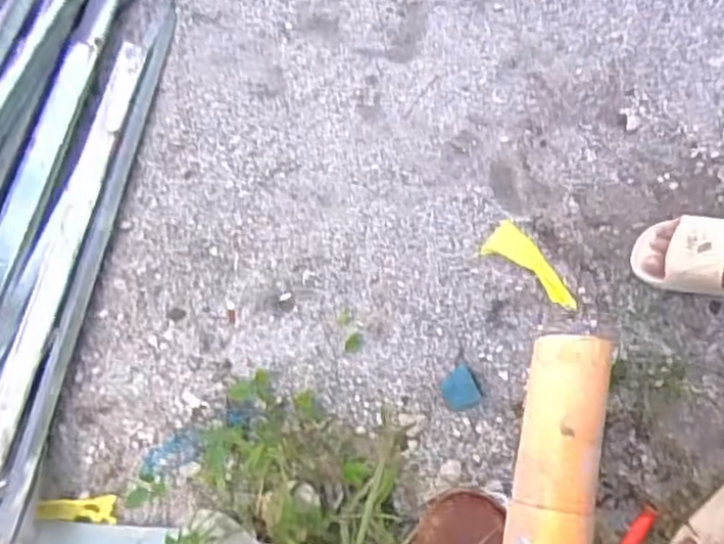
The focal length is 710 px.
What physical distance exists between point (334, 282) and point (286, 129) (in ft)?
0.857

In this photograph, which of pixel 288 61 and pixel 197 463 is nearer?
pixel 197 463

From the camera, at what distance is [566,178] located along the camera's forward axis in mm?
1105

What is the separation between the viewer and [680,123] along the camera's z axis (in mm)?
1113

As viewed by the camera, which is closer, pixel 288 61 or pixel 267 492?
pixel 267 492

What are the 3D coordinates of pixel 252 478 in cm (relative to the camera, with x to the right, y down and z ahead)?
(-15.3, 29.0, 102.3)

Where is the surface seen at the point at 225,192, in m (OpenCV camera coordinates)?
(-0.213, -0.124, 1.126)

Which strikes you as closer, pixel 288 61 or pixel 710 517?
pixel 710 517

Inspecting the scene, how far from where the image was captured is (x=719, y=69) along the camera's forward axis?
1124 millimetres

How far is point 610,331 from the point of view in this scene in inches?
41.83

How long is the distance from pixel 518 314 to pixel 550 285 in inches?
2.67

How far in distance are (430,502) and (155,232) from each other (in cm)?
57.5

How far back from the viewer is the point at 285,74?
1161 mm

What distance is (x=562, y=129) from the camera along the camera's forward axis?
1.123 metres

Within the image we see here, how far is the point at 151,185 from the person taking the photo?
113.0cm

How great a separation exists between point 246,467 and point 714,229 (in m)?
0.768

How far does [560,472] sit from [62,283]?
762 mm

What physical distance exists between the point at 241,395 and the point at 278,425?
7.1 cm

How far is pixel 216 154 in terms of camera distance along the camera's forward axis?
44.71 inches

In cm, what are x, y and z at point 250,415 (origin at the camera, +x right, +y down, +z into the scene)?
(-16.1, 20.8, 105.1)

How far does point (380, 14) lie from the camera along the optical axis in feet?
3.837
